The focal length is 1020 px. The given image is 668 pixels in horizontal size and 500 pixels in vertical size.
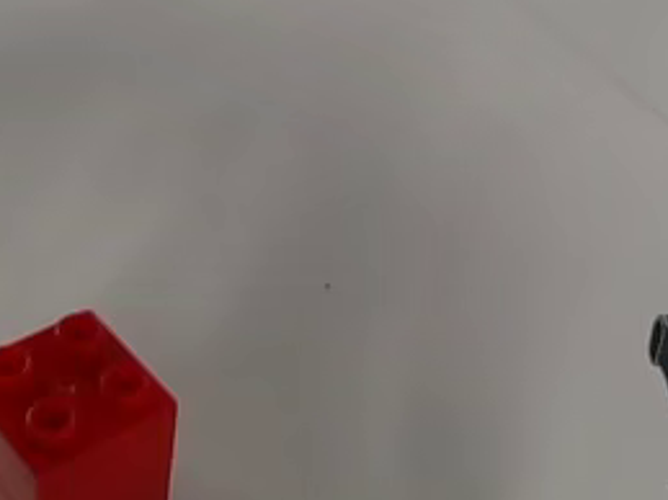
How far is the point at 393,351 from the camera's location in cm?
25.5

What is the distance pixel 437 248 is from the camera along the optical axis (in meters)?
0.29

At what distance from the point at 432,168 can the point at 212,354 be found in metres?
0.11

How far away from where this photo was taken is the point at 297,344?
0.25 m

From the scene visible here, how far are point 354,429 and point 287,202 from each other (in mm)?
84

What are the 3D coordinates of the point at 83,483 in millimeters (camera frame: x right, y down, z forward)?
(-45, 42, 181)

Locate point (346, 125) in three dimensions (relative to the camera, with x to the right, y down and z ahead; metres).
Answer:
(0.004, -0.040, 0.331)

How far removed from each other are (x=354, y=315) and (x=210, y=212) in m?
0.05

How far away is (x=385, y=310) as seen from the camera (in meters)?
0.27

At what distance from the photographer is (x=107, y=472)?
18.5cm

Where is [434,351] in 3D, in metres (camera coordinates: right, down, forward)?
(0.025, 0.026, 0.257)

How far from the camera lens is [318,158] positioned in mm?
315

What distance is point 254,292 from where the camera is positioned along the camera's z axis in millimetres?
264

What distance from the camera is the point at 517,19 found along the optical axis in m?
0.41

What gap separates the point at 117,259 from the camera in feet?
0.87
